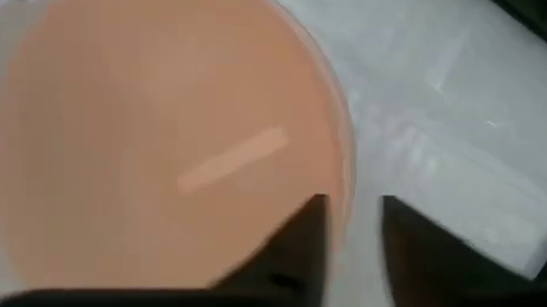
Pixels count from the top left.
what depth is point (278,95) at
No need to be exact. approx. 25 cm
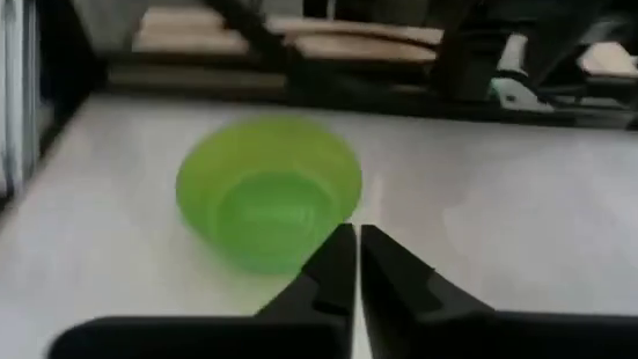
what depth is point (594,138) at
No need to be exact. approx. 41 cm
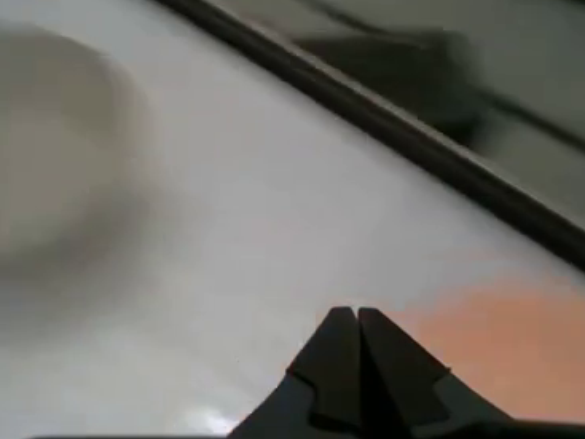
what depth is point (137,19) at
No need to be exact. approx. 57 cm
